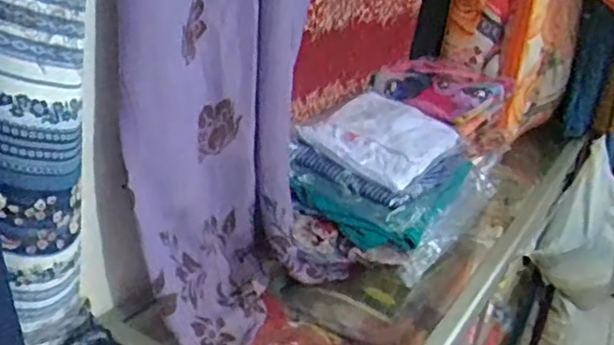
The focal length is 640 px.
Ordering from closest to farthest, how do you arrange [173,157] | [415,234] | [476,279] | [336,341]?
[173,157] → [415,234] → [336,341] → [476,279]

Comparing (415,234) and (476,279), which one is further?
(476,279)

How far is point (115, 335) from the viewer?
0.767 metres

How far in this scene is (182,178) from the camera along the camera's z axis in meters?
0.737

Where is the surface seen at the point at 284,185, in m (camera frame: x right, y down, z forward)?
(-0.031, 0.017, 0.862)

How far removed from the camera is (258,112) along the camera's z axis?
0.784 m

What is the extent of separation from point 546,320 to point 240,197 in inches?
71.70

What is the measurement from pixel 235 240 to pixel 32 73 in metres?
0.424

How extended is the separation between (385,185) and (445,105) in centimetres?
32.4

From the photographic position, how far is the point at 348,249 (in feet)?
3.122

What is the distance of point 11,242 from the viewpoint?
57.6cm

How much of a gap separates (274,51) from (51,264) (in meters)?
0.346

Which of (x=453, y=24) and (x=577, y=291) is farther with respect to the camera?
(x=577, y=291)

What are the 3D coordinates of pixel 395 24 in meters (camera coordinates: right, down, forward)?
(0.168, -0.281, 1.218)

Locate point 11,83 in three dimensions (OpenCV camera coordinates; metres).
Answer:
(-0.238, -0.071, 0.515)

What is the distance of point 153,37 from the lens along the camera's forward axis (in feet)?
2.042

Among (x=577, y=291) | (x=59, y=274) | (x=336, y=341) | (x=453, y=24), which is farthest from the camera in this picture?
(x=577, y=291)

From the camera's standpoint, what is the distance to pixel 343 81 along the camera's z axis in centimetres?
114.9

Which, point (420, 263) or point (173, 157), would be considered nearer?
point (173, 157)

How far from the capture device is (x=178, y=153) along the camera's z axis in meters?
0.716

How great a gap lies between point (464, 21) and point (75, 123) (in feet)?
3.634

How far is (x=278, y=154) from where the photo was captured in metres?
0.831

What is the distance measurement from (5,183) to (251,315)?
37.8cm
